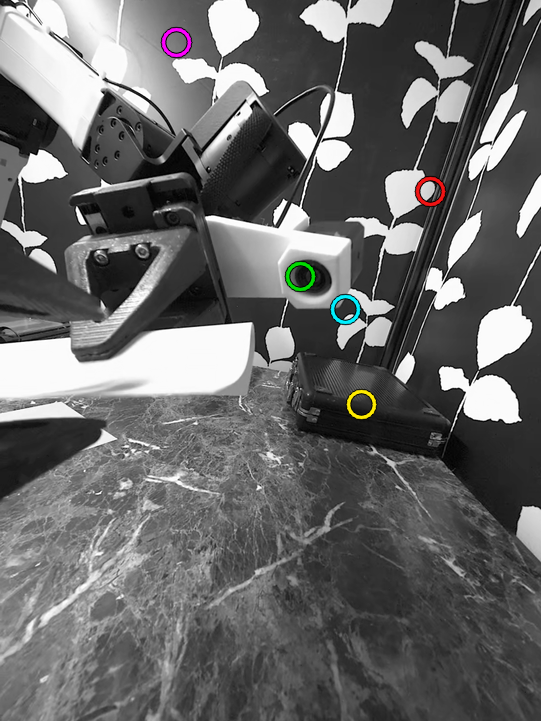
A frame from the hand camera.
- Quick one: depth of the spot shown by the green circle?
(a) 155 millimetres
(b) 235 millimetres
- a
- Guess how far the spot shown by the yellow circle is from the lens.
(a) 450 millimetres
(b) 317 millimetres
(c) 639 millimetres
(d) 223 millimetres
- a
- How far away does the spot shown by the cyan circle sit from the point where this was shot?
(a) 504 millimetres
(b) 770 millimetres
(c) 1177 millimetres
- b
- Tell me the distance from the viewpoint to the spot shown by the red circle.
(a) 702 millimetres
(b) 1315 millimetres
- a
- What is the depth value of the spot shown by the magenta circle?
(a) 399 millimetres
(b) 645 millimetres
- b
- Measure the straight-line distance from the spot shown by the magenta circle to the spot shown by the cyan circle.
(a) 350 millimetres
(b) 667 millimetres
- b
